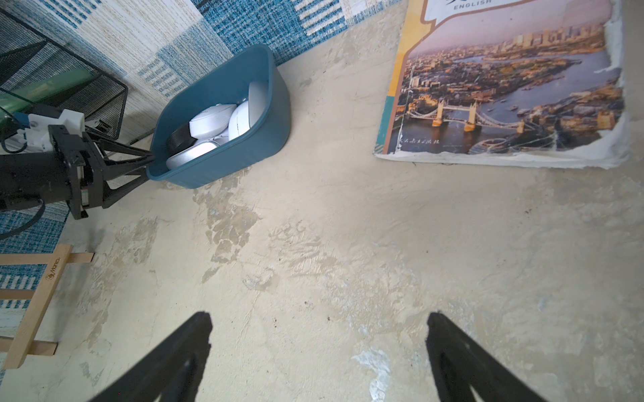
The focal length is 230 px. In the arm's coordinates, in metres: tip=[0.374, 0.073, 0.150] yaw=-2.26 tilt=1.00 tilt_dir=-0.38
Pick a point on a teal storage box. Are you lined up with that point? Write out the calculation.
Teal storage box: at (244, 153)
Where the gripper would land if lowered vertically: (383, 325)
Offset right in the image ≈ -0.164 m
Offset up in the image ≈ 0.203 m
Image right, in the arm's axes = (cos(yaw), sin(yaw)) = (cos(-2.26), sin(-2.26)) = (-0.636, -0.772)
Image up, in the arm's axes = (-sin(yaw), cos(yaw)) = (0.772, -0.636)
Move = offset right · image right + offset up · image up = -0.164 · (-0.636, -0.772) + 0.203 · (0.772, -0.636) = (0.261, -0.003) m
Target = tip + move = (0.374, 0.073) + (0.261, -0.003) = (0.635, 0.070) m
Distance to move = √(0.261² + (-0.003)²) = 0.261 m
Lined up (within 0.02 m)? 0.261 ≥ 0.02, so no
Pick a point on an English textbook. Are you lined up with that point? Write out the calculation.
English textbook: at (505, 87)
Where the gripper would land if lowered vertically: (383, 325)
Offset right in the image ≈ 0.142 m
Offset up in the image ≈ 0.189 m
Image right, in the arm's axes = (cos(yaw), sin(yaw)) = (cos(-2.26), sin(-2.26)) = (-0.636, -0.772)
Image up, in the arm's axes = (-sin(yaw), cos(yaw)) = (0.772, -0.636)
Move = offset right · image right + offset up · image up = 0.142 · (-0.636, -0.772) + 0.189 · (0.772, -0.636) = (0.056, -0.230) m
Target = tip + move = (0.374, 0.073) + (0.056, -0.230) = (0.430, -0.157) m
Distance to move = √(0.056² + (-0.230)²) = 0.237 m
Lined up (within 0.02 m)? 0.237 ≥ 0.02, so no
